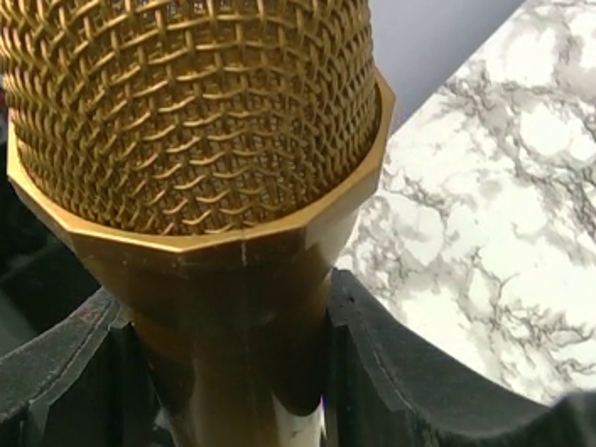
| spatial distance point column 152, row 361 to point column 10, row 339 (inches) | 2.7 |
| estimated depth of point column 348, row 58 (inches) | 3.2 |
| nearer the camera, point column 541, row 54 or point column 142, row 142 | point column 142, row 142 |
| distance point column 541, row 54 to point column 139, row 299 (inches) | 28.5 |
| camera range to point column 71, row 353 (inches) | 3.6 |
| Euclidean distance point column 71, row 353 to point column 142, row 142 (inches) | 1.3 |
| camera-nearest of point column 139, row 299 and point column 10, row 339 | point column 139, row 299 |
